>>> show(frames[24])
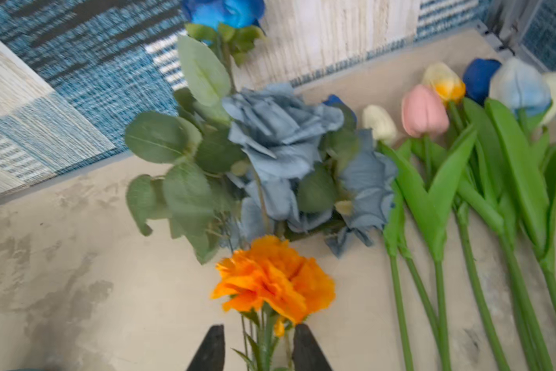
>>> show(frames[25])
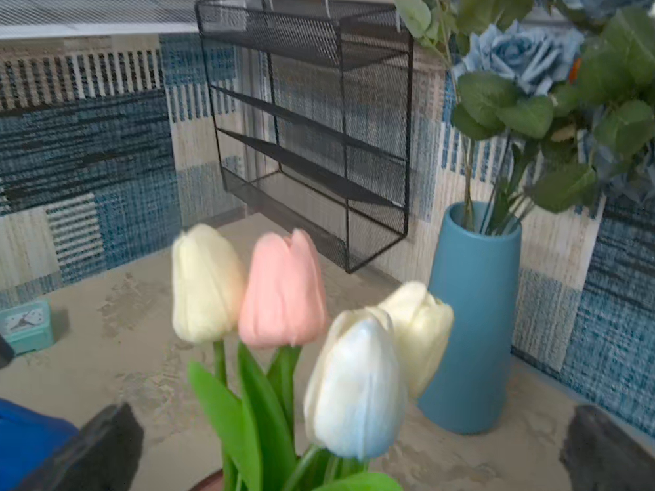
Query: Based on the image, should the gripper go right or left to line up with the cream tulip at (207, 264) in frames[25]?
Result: left
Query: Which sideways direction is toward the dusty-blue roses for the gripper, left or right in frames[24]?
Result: right
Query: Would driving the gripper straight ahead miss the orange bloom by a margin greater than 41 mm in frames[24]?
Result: nope
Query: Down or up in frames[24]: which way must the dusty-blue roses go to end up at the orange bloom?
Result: down
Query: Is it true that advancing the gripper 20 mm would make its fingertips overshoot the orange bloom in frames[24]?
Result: nope
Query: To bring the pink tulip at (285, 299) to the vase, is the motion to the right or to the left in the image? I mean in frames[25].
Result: right
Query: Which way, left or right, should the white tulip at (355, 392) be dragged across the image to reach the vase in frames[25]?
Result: right
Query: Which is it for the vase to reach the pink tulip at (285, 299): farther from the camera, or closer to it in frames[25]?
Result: closer
